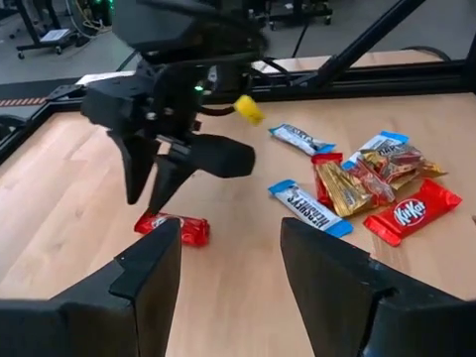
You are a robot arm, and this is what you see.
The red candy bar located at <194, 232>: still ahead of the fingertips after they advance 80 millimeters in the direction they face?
Yes
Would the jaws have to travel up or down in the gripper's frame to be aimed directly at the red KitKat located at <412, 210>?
In the gripper's frame, the vertical direction toward the red KitKat located at <412, 210> is down.
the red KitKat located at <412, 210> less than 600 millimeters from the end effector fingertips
Yes
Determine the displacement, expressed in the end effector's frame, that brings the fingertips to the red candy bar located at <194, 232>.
It's 18 millimeters left, 109 millimeters down and 200 millimeters forward.
